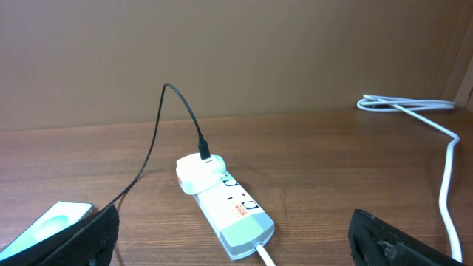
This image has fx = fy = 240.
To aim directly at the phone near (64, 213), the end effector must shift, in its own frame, down.
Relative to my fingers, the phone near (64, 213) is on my left.
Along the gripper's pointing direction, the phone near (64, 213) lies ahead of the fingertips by 189 mm.
